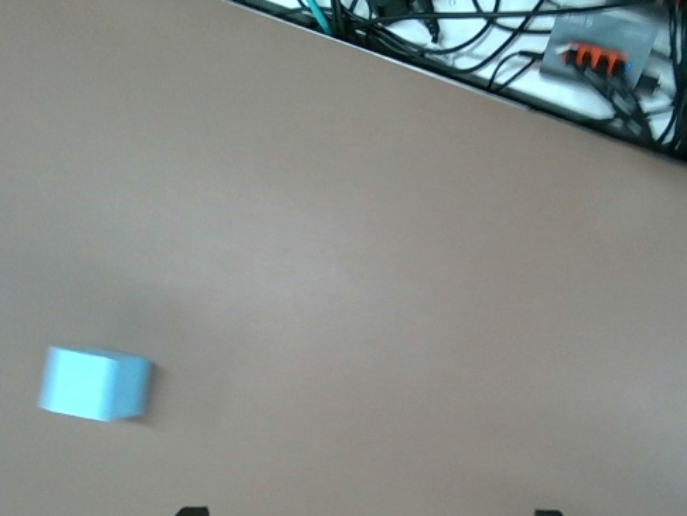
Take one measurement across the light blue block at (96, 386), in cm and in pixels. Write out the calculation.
Physical span ≈ 6.3 cm
Opposite edges: (92, 418), (101, 351)
Apparent span = √((101 − 92)² + (418 − 351)²) = 68 px
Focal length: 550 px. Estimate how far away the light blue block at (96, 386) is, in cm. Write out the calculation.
Distance = focal length × physical span ÷ apparent span = 550 × 6.3 ÷ 68 = 51.0 cm
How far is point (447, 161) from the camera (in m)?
0.549
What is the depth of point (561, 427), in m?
0.533
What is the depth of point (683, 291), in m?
0.528
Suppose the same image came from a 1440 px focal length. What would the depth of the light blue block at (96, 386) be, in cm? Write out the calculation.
Distance = focal length × physical span ÷ apparent span = 1440 × 6.3 ÷ 68 = 133.4 cm
